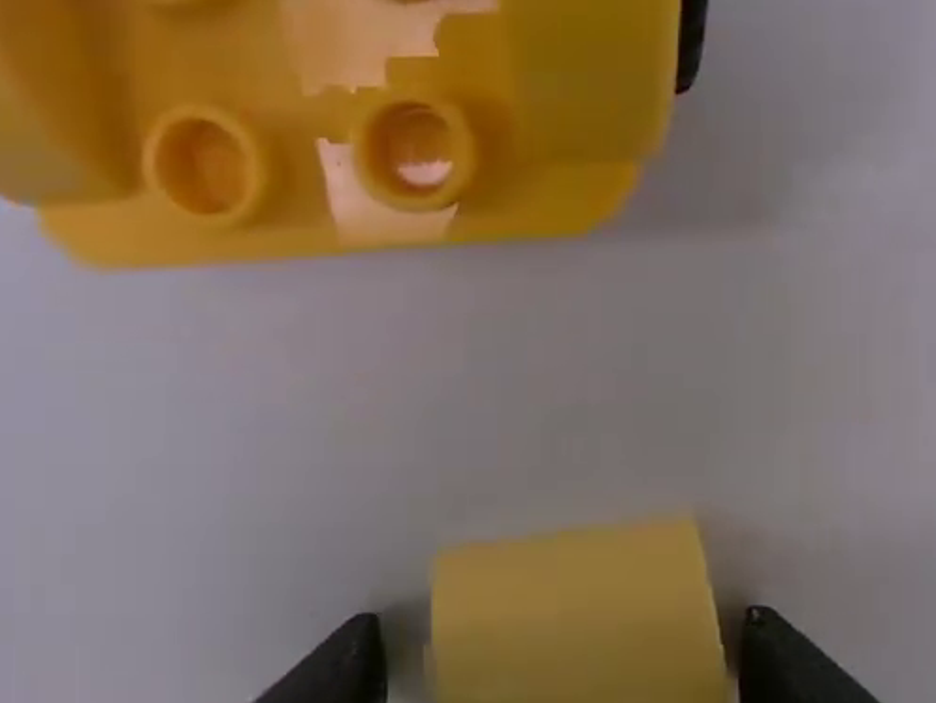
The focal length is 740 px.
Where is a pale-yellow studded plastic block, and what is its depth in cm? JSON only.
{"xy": [580, 683], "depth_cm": 7.5}
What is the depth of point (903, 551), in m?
0.090
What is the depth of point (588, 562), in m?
0.081
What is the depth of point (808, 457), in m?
0.086
